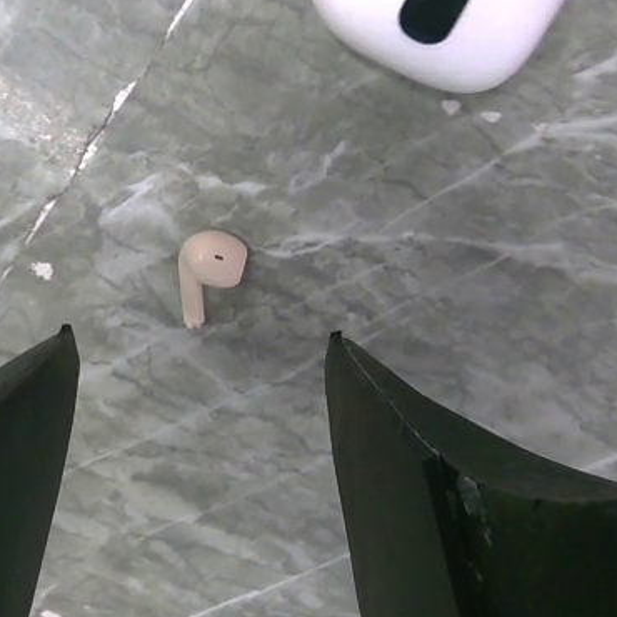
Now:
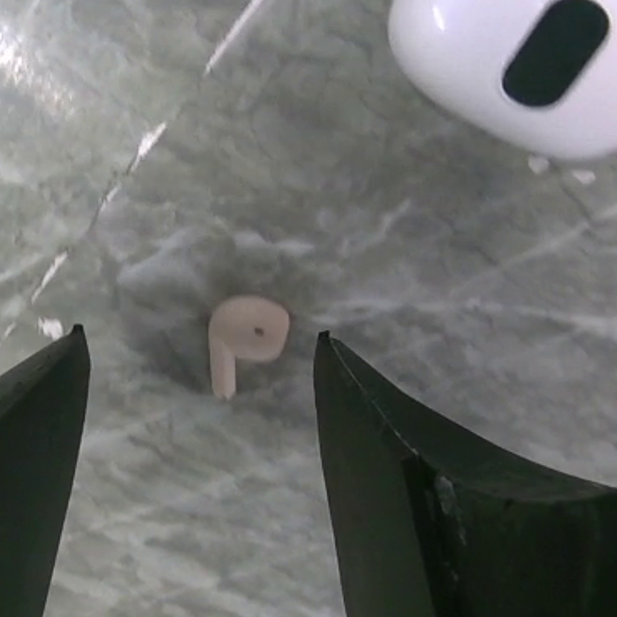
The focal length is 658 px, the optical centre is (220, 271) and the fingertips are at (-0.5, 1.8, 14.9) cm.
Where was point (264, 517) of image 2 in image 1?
[237, 448]
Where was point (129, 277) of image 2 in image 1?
[108, 220]
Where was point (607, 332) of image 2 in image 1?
[527, 258]
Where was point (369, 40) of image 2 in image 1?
[301, 4]
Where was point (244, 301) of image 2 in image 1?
[207, 236]
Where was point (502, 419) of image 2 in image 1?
[443, 343]
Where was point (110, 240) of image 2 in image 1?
[92, 187]
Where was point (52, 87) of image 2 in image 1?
[41, 53]
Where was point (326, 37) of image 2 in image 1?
[264, 3]
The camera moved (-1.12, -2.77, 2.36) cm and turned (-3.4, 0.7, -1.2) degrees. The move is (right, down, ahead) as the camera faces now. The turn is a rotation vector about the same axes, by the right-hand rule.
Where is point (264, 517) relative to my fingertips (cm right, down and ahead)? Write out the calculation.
In image 1: (237, 448)
Lens distortion: small
Corrected for the turn = (237, 448) rotated by (3.4, -0.7, 1.2) degrees = (226, 407)
Disparity in y = 407 - 517 = -110 px
Pixels from centre = 407 - 271 = 136 px
Depth = (focal length · move down - pixels from centre · move ahead) / disparity = (658 · (-2.77) - 136 · 2.36) / (-110) = (-1822.66 - 320.96) / (-110) = -2143.62 / (-110) = 19.5 cm
Right of the camera = (x - centre x) · depth / focal length = (264 - 220) · 19.5 / 658 = 1.3 cm
Down from the camera = (y - centre y) · depth / focal length = (517 - 271) · 19.5 / 658 = 7.3 cm
From the fingertips = (right, down, depth) - fingertips = (1.3, 7.3, 19.5) - (-0.5, 1.8, 14.9) = (1.8, 5.5, 4.6) cm
Would closing now pinch that exact spot? no
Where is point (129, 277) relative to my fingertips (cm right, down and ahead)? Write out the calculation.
In image 1: (108, 220)
Lens distortion: small
Corrected for the turn = (108, 220) rotated by (3.4, -0.7, 1.2) degrees = (100, 178)
Disparity in y = 178 - 277 = -99 px
Pixels from centre = 178 - 271 = -93 px
Depth = (focal length · move down - pixels from centre · move ahead) / disparity = (658 · (-2.77) - (-93) · 2.36) / (-99) = (-1822.66 - (-219.48)) / (-99) = -1603.18 / (-99) = 16.2 cm
Right of the camera = (x - centre x) · depth / focal length = (129 - 220) · 16.2 / 658 = -2.2 cm
Down from the camera = (y - centre y) · depth / focal length = (277 - 271) · 16.2 / 658 = 0.1 cm
From the fingertips = (right, down, depth) - fingertips = (-2.2, 0.1, 16.2) - (-0.5, 1.8, 14.9) = (-1.7, -1.7, 1.3) cm
Would closing now pinch that exact spot? no
